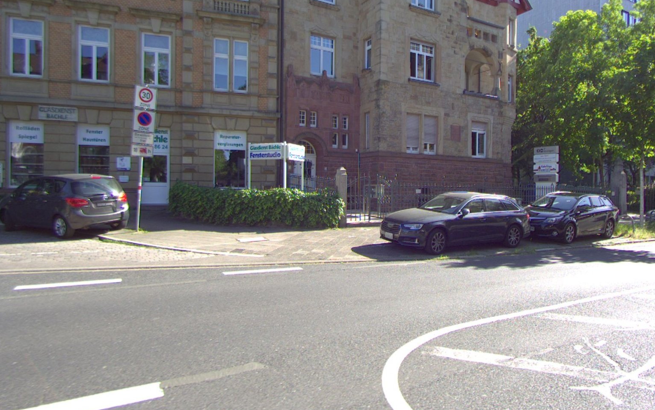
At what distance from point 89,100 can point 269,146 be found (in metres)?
8.18

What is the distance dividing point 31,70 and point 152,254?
12447 millimetres

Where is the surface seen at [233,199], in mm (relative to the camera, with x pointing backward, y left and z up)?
(-13869, 3041, 196)

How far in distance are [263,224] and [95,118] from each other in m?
9.74

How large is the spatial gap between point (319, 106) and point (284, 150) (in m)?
5.95

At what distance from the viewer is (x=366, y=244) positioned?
10694mm

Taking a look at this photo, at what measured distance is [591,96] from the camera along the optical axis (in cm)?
1613

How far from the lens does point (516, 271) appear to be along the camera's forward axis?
767 centimetres

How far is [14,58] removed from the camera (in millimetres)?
17952

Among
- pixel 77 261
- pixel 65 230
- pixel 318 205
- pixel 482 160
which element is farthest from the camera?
pixel 482 160

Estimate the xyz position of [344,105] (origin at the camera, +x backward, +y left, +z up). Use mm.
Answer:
(-20749, -836, 4762)

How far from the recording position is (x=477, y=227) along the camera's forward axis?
1116cm

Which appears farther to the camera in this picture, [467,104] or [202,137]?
[467,104]

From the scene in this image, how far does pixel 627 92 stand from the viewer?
14725mm

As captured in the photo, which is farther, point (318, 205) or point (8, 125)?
point (8, 125)

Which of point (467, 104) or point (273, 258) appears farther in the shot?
point (467, 104)

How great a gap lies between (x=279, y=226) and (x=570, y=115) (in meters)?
27.7

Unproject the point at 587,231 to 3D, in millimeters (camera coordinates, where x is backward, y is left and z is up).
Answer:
(-14436, -9187, -926)

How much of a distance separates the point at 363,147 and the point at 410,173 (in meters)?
2.62

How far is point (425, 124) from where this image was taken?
2121cm

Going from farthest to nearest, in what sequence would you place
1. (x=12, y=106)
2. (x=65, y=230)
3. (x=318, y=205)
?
(x=12, y=106) → (x=318, y=205) → (x=65, y=230)

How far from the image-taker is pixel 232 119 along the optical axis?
18.7 m

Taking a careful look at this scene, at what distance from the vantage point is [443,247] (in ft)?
35.3
